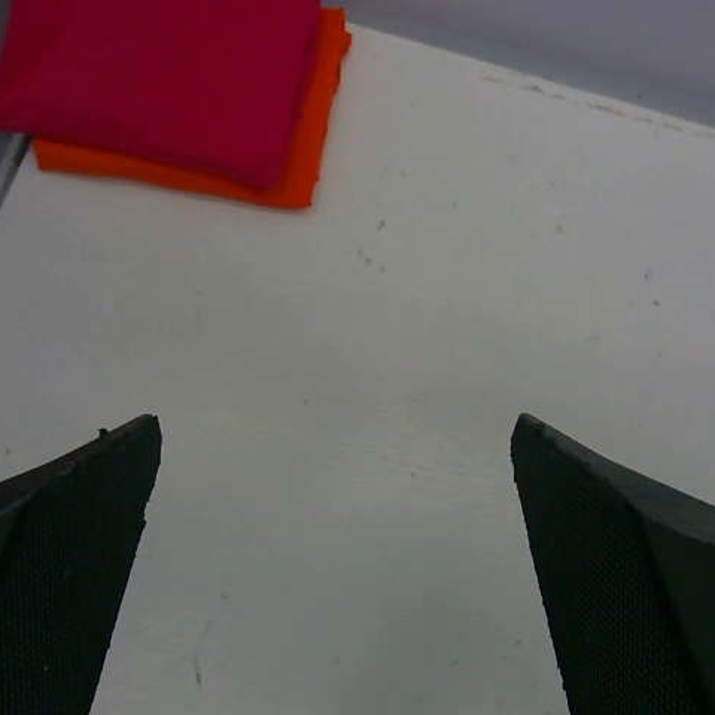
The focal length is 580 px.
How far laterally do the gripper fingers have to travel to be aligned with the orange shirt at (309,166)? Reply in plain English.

The side-to-side move that centers the gripper on the orange shirt at (309,166) is 33 millimeters left.

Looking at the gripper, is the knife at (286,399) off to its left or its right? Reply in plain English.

I can't answer that: there isn't a knife in the photo.

